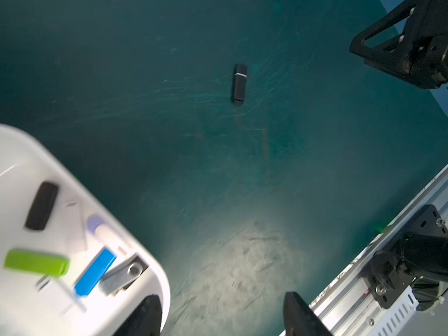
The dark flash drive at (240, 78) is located 11.0 inches from the end effector's fingertips.
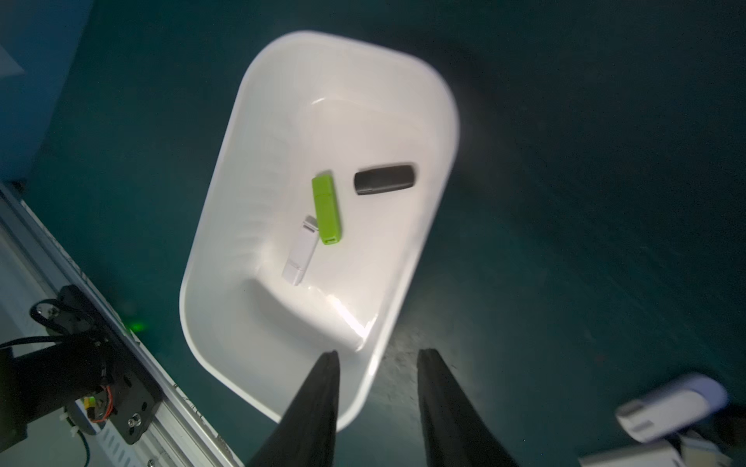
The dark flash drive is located 5.8 inches from the end effector's fingertips.
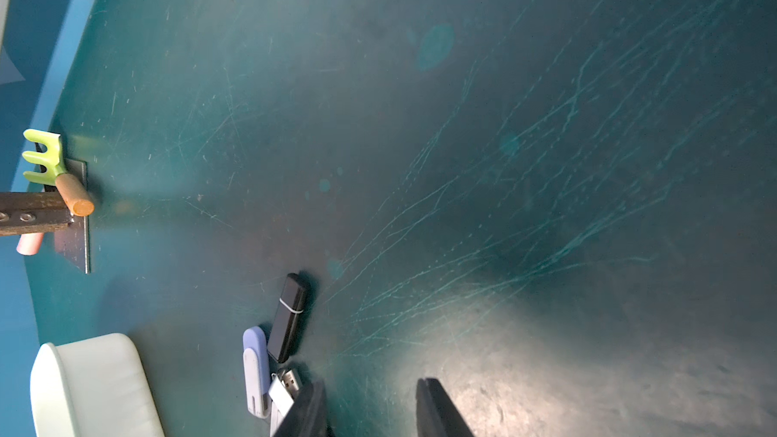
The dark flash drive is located 3.9 inches from the end effector's fingertips.
